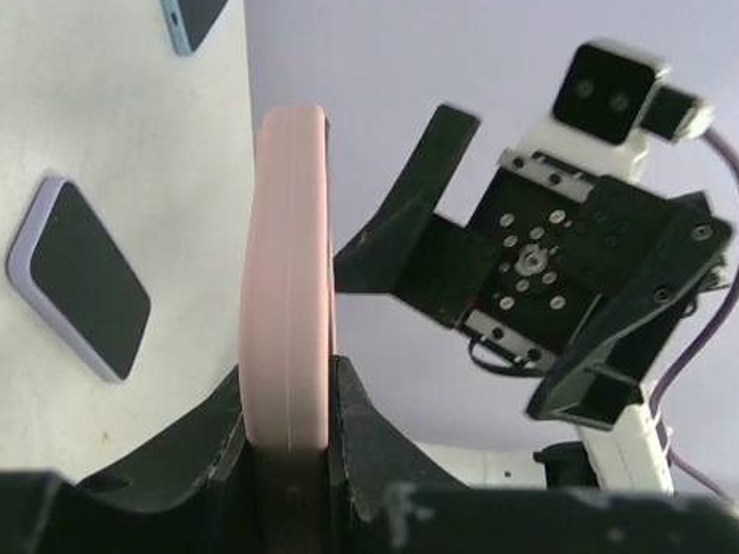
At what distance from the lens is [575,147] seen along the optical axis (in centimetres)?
31.3

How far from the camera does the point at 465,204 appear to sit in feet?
2.701

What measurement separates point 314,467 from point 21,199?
30.9 centimetres

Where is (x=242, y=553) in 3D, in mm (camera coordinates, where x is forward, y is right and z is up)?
(88, -18, -40)

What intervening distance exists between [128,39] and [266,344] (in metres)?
0.434

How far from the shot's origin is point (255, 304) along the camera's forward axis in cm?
8.2

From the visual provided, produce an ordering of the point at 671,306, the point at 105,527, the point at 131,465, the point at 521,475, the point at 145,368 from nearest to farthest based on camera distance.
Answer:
the point at 105,527, the point at 131,465, the point at 671,306, the point at 145,368, the point at 521,475

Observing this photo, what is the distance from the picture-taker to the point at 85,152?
0.391m

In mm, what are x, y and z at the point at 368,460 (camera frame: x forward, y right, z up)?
(83, 0, -25)

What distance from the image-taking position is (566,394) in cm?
25.8

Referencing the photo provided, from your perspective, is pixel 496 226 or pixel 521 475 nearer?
pixel 496 226

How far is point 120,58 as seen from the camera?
432mm

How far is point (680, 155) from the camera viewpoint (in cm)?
79.1

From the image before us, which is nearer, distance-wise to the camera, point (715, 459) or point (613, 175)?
point (613, 175)

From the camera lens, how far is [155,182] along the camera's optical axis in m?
0.494

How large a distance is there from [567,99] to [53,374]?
327 millimetres

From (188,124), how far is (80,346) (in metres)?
0.253

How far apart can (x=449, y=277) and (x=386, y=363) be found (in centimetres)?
63.1

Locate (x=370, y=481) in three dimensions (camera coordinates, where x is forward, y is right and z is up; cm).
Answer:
(7.5, 0.0, -2.5)

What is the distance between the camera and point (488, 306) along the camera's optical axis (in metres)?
0.307

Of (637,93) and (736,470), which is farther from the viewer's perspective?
(736,470)

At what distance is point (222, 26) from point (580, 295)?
1.628 feet

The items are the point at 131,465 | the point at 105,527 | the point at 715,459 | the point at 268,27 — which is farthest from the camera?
the point at 715,459
